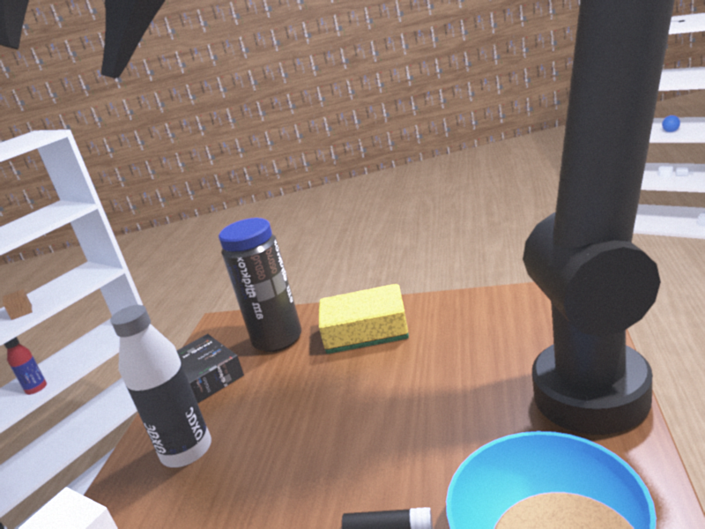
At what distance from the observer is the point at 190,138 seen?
327.4 cm

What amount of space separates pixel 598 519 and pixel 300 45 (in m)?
3.173

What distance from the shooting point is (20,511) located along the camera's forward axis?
5.313ft

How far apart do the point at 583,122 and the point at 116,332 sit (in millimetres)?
397

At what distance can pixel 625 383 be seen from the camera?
0.488 m

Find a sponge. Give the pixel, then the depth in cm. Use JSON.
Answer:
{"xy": [362, 319], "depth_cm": 65.3}

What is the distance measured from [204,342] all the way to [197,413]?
0.463 ft

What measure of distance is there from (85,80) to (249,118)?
0.830 meters

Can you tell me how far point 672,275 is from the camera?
1.980 meters

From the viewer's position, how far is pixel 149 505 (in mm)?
524

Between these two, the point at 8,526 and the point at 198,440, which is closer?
the point at 198,440

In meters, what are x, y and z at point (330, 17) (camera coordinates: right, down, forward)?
(-0.111, -1.270, 3.132)

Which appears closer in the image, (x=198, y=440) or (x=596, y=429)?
(x=596, y=429)

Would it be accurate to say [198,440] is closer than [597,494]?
No

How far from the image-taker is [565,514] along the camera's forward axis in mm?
281

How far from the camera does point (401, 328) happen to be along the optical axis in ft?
2.164

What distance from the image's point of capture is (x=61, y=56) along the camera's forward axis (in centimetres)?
301.0

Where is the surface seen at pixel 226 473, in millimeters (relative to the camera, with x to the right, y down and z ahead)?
(-112, 185, 540)
